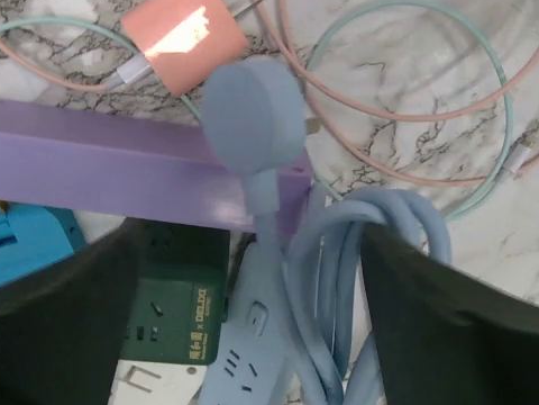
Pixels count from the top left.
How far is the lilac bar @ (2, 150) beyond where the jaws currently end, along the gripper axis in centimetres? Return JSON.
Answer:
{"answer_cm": 4.1}
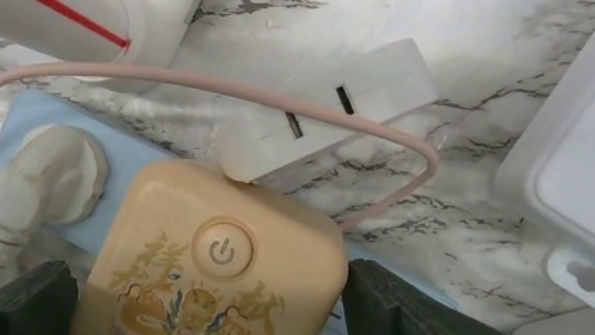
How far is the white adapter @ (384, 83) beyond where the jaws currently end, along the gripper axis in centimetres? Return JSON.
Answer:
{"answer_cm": 2.0}
